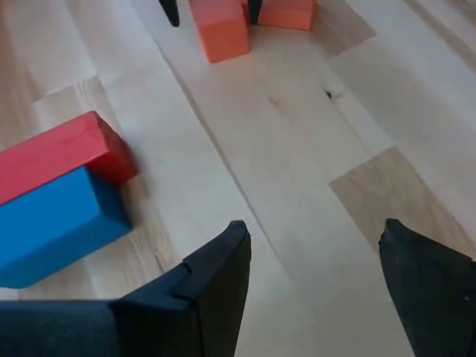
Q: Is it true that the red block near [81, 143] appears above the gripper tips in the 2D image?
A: Yes.
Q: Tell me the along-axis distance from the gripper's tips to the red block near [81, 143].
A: Along where the gripper points, the separation between its tips and the red block near [81, 143] is 0.058 m.
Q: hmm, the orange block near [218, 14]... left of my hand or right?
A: Relative to the gripper, the orange block near [218, 14] is on the left.
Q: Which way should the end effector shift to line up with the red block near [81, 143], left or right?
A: In this image, the red block near [81, 143] sits on the gripper's left.
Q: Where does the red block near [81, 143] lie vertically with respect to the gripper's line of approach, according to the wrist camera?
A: Looking through the wrist camera, the vertical separation between the gripper's forward line and the red block near [81, 143] is 0.020 m up.
